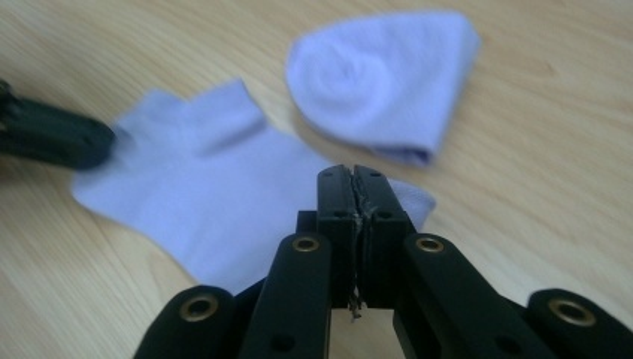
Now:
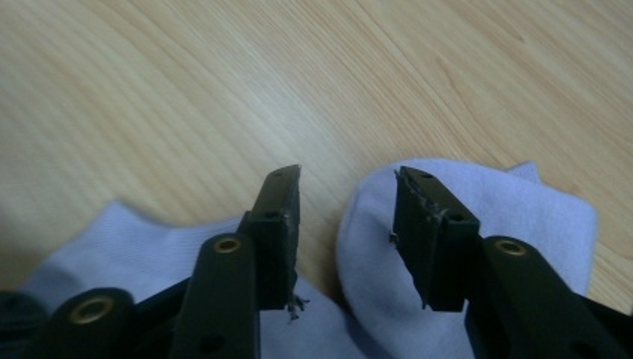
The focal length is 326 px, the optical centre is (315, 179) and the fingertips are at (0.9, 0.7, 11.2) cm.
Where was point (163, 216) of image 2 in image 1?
[180, 98]
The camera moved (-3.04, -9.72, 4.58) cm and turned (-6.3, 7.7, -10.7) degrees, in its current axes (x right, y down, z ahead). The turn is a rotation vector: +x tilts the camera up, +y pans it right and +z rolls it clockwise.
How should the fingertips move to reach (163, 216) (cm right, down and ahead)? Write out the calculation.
Match in image 1: (180, 98)
Lens distortion: small
With the camera's turn undone = (180, 98) rotated by (6.3, -7.7, 10.7) degrees = (142, 21)
Disparity in y = 21 - 216 = -195 px
Pixels from centre = 21 - 179 = -158 px
Depth = (focal length · move down - pixels from centre · move ahead) / disparity = (326 · (-9.72) - (-158) · 4.58) / (-195) = (-3168.72 - (-723.64)) / (-195) = -2445.08 / (-195) = 12.5 cm
Right of the camera = (x - centre x) · depth / focal length = (163 - 315) · 12.5 / 326 = -5.8 cm
Down from the camera = (y - centre y) · depth / focal length = (216 - 179) · 12.5 / 326 = 1.4 cm
Offset = (right, down, depth) - fingertips = (-5.8, 1.4, 12.5) - (0.9, 0.7, 11.2) = (-6.7, 0.7, 1.3) cm
Is that point where the fingertips would close? no
